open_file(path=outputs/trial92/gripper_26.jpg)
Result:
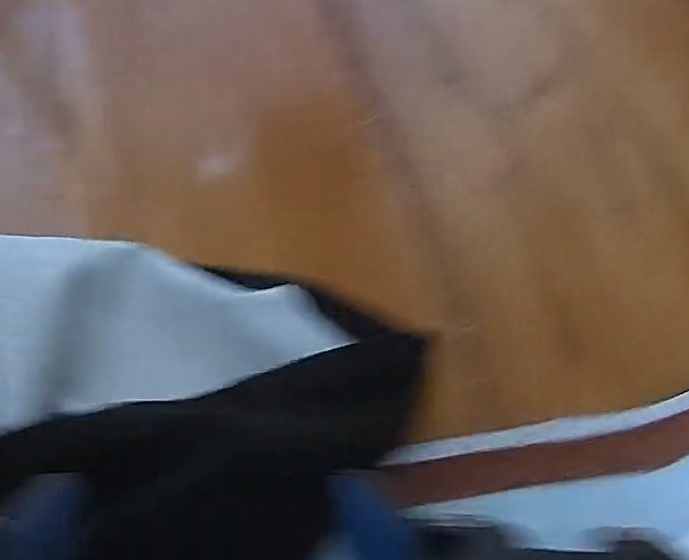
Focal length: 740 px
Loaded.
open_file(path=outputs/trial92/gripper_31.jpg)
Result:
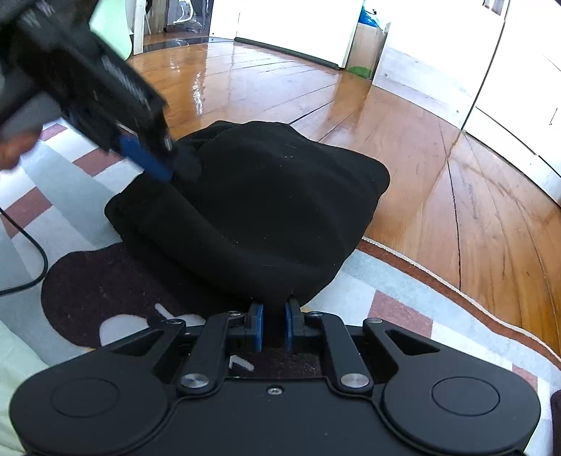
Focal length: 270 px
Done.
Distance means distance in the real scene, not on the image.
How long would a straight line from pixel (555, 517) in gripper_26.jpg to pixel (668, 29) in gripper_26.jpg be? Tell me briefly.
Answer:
Somewhere around 329 millimeters.
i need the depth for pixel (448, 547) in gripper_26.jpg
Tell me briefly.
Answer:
I'd say 92 millimeters.
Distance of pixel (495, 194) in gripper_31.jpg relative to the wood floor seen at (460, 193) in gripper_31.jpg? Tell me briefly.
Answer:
About 215 millimeters, straight-line.
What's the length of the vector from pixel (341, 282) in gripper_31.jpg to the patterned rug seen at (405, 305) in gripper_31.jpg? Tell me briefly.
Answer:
My estimate is 72 millimeters.
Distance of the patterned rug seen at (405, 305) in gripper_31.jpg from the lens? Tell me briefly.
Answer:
About 235 millimeters.
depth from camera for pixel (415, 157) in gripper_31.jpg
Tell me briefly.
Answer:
I'd estimate 536 millimeters.
